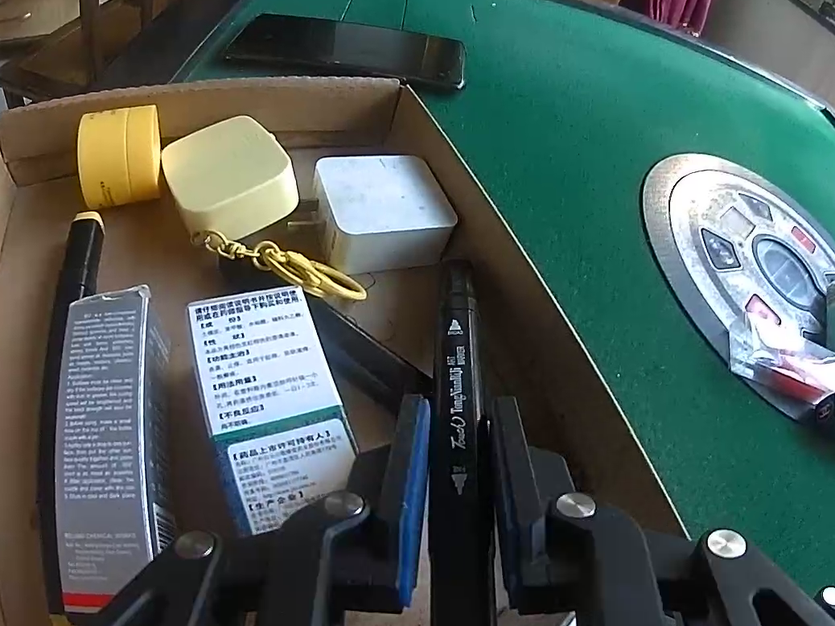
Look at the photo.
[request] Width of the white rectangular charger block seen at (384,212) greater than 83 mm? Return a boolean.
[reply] False
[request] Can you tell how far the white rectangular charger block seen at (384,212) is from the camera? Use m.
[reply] ~0.183 m
